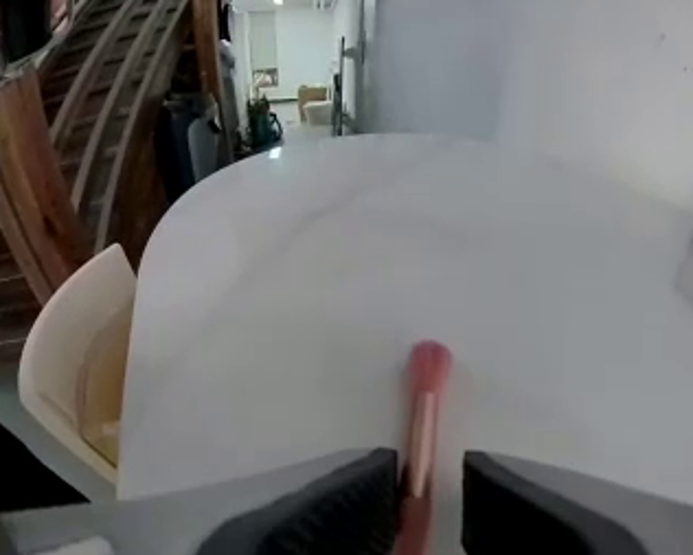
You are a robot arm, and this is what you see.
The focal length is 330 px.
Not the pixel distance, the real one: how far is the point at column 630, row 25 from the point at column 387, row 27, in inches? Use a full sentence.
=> The distance of the point at column 630, row 25 from the point at column 387, row 27 is about 87.2 in.
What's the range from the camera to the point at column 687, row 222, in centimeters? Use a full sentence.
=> The depth of the point at column 687, row 222 is 27.9 cm.
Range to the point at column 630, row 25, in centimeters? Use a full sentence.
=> Relative to the camera, the point at column 630, row 25 sits at a depth of 32.9 cm.
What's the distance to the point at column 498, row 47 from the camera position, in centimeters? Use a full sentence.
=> From the viewpoint of this photo, the point at column 498, row 47 is 74.2 cm away.
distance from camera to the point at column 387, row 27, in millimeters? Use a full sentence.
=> The point at column 387, row 27 is at a depth of 2057 mm.
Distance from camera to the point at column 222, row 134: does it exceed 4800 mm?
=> no
